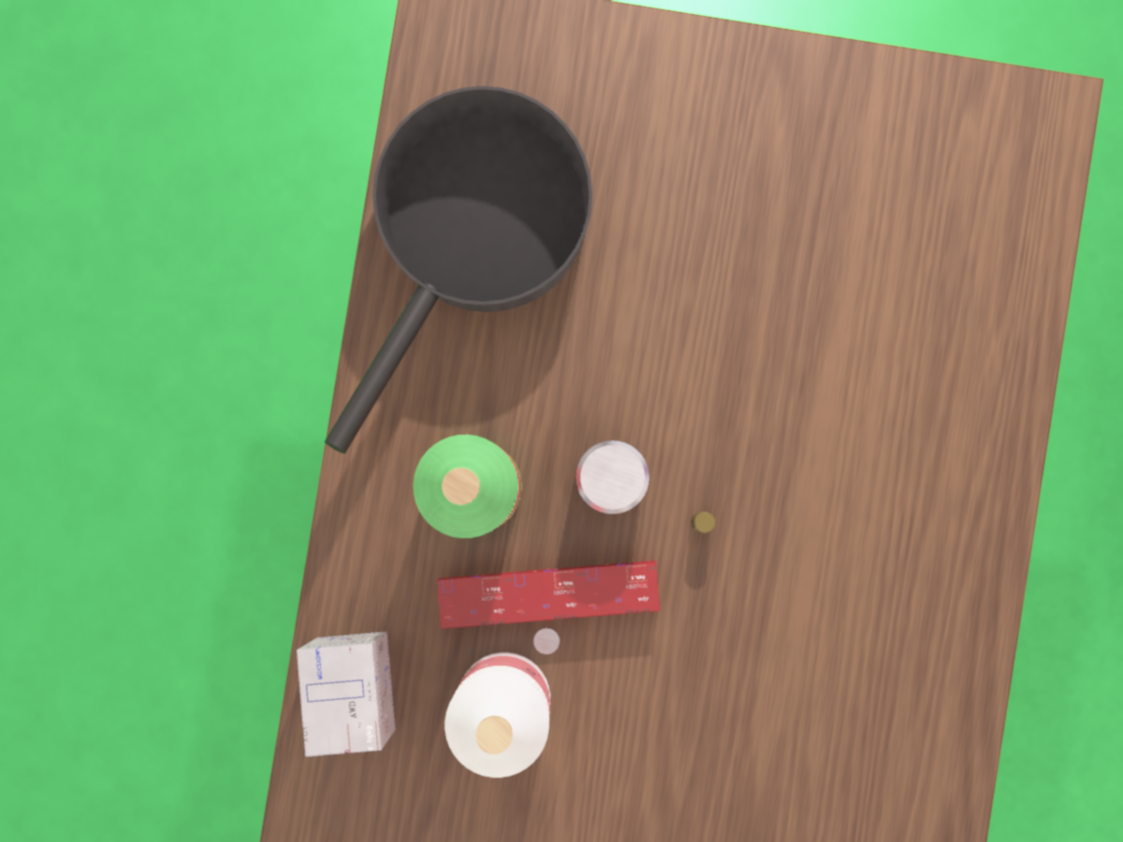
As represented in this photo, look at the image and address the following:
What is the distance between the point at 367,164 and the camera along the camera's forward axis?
9.450 ft

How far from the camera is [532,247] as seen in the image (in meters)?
2.063

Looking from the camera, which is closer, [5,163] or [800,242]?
[800,242]

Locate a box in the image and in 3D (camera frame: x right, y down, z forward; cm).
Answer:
[345, 693], at (-19.0, 24.0, 189.2)

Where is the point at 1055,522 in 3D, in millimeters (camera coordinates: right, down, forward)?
(658, 135, 2864)

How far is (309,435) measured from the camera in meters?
2.869

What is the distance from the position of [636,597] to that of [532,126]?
0.462 m

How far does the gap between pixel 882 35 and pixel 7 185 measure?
1190 millimetres

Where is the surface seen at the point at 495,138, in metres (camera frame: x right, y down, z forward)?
(-0.063, -0.271, 2.066)

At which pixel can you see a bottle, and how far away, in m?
(466, 486), 1.749 m

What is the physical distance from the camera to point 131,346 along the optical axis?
287.2 centimetres

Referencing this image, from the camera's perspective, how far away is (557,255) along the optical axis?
6.767ft

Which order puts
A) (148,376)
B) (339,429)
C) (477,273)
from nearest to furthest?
(339,429) → (477,273) → (148,376)

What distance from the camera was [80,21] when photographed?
2887 millimetres

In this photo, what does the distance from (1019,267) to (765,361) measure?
0.261 meters

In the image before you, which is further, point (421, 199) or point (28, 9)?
point (28, 9)

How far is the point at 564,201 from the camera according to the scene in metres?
2.064

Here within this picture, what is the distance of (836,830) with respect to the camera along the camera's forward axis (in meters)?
2.049

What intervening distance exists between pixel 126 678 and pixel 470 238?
106.9 centimetres
